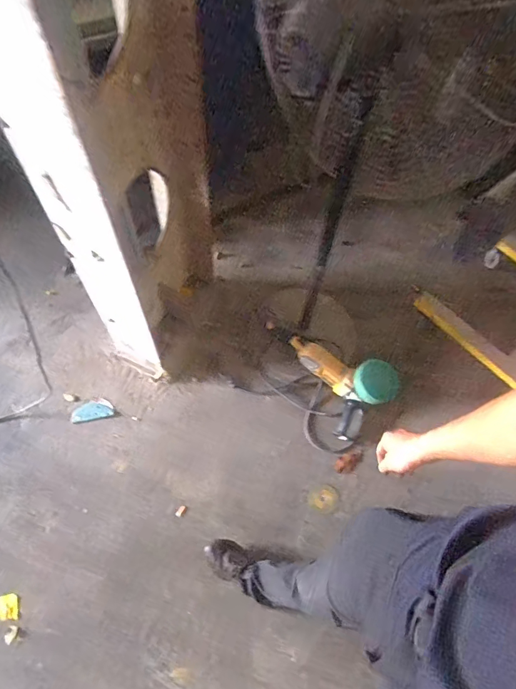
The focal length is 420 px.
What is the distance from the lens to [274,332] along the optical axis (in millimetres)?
1619

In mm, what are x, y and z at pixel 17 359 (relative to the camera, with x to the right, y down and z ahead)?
(-918, 66, 1558)

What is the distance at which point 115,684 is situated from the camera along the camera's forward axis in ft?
3.416

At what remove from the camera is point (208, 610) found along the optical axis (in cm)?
115.9

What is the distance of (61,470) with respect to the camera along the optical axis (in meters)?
1.364

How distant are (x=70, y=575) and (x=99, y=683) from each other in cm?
31.9

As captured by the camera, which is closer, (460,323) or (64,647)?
(64,647)

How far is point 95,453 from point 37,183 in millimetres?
864

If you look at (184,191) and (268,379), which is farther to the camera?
(268,379)

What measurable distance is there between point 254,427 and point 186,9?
1116 mm

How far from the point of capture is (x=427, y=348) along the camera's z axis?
1599mm

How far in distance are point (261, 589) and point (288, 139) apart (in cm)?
139.2

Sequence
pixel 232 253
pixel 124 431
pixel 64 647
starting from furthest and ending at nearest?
1. pixel 232 253
2. pixel 124 431
3. pixel 64 647

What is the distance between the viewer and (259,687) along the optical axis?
1068 mm

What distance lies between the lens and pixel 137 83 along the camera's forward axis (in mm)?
1082

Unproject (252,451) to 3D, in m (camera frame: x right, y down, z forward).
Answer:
(-0.024, 0.388, 1.446)

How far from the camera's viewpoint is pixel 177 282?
1564 millimetres

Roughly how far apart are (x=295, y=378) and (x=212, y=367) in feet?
1.032

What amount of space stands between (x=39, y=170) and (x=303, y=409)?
105.3 centimetres

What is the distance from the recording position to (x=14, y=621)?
44.63 inches

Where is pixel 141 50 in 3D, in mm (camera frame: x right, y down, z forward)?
(-264, -628, 1037)

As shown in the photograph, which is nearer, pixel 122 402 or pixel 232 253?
pixel 122 402

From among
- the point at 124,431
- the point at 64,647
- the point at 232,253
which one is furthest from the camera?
the point at 232,253
